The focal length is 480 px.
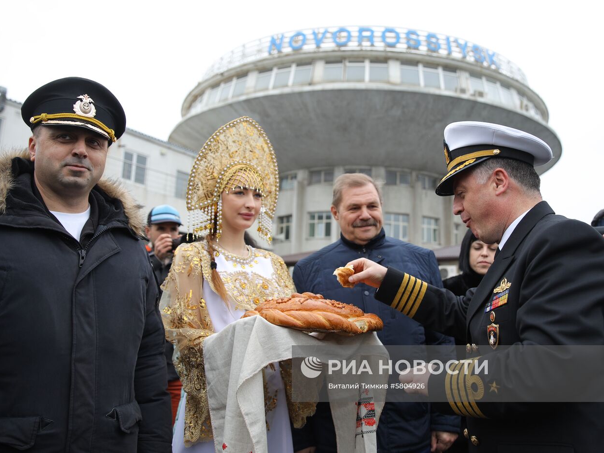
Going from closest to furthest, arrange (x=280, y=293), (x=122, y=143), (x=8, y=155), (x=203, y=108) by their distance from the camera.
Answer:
1. (x=8, y=155)
2. (x=280, y=293)
3. (x=122, y=143)
4. (x=203, y=108)

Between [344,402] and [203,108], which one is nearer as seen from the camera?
[344,402]

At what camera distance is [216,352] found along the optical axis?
2.55 m

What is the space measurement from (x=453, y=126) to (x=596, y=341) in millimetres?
1235

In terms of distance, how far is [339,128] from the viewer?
28.6 m

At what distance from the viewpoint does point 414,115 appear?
2769 centimetres

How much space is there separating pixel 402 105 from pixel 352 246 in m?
25.0

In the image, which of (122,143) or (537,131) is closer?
(122,143)

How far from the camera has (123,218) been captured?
247cm

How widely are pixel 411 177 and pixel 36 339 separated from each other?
3161 centimetres

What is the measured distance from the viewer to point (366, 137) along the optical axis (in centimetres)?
2918

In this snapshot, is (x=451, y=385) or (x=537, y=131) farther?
(x=537, y=131)

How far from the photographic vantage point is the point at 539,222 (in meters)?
2.14

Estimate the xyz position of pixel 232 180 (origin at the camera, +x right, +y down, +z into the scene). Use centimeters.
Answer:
(-49, -33, 339)

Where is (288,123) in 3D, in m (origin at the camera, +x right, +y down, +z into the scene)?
(-0.83, -6.18, 28.77)

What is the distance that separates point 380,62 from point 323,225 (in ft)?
35.0

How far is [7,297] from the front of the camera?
191 cm

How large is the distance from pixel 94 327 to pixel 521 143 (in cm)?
212

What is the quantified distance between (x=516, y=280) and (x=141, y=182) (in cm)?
2007

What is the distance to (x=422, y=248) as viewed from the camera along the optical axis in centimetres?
381

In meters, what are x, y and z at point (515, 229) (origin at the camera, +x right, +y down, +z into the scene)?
(0.97, 0.02, 2.22)

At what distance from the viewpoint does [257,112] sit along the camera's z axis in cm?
2845

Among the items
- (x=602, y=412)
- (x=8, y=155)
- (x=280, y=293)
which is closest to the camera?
(x=602, y=412)
